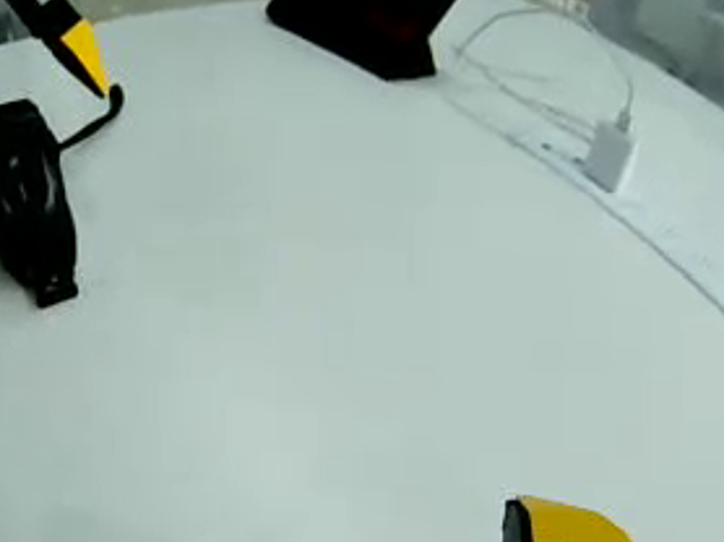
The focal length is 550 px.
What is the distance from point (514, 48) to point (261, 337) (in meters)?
0.593

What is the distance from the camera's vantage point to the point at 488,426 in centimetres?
26.5

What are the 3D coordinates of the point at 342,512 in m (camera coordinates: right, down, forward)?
(-0.003, 0.101, 0.219)

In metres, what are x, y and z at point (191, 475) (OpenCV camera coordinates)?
(-0.067, 0.088, 0.214)

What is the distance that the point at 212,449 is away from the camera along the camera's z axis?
0.741 feet

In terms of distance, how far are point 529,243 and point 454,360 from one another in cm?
13.0

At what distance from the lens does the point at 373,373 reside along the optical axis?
0.274 metres

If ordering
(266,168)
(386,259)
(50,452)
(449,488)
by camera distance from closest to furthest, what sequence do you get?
(50,452) → (449,488) → (386,259) → (266,168)

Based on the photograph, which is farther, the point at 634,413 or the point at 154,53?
the point at 154,53

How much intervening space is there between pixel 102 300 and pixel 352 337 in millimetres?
135

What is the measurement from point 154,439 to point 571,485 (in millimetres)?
201

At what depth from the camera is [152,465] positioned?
0.213 m

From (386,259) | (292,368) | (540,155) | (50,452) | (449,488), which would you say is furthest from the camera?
(540,155)

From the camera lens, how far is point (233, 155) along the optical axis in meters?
0.391

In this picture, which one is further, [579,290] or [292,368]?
[579,290]

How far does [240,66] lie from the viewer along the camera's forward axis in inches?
19.94

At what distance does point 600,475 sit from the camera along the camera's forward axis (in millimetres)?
255

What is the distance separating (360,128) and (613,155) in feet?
0.747

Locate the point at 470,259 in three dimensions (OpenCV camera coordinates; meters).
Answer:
(0.070, -0.007, 0.353)

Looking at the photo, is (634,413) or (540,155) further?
(540,155)

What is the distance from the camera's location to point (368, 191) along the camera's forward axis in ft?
1.259

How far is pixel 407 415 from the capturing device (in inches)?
10.25

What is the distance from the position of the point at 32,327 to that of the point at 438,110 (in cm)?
39.4
